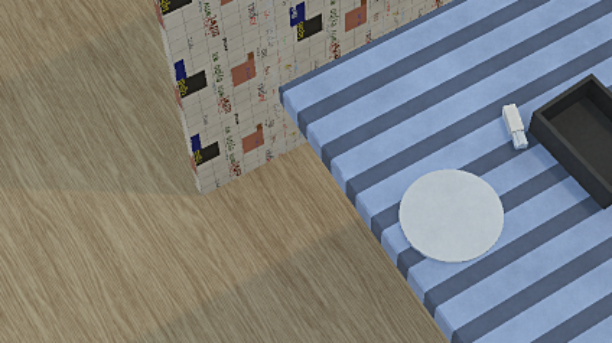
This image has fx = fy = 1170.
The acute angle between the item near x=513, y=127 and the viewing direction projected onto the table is 9 deg.
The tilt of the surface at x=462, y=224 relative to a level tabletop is 0 deg.
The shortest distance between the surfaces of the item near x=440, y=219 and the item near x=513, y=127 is 1.9 inches.
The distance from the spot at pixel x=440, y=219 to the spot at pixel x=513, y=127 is 4.8 inches.
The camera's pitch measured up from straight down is 30 deg.
